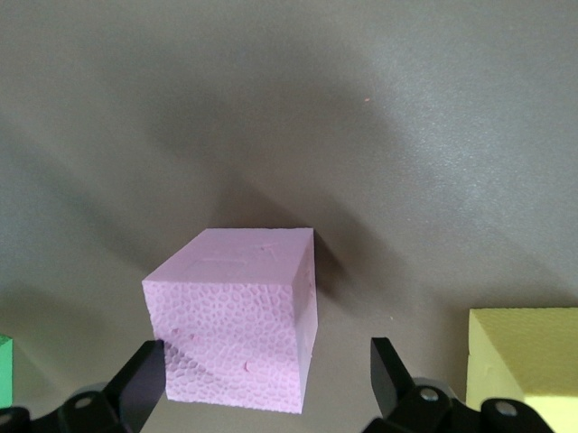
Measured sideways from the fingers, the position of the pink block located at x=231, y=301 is 0.012 metres to the left.
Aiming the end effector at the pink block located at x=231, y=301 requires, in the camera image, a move up.
